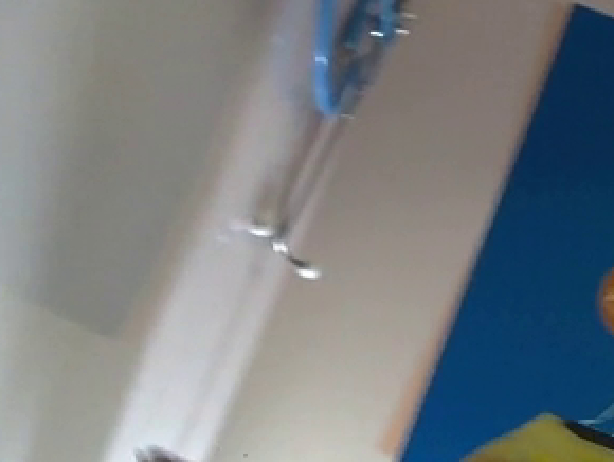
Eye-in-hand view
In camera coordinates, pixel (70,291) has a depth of 0.267 metres.
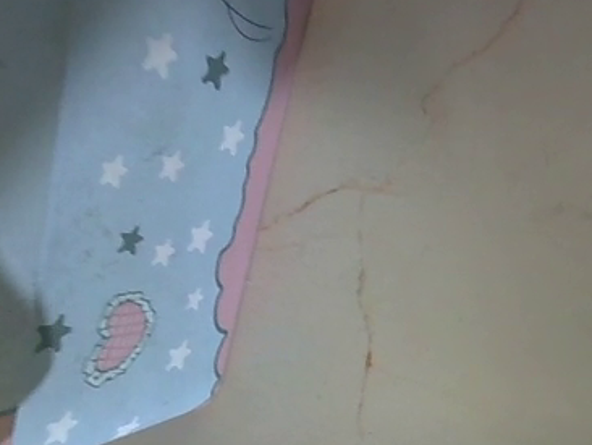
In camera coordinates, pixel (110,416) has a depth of 0.115 metres.
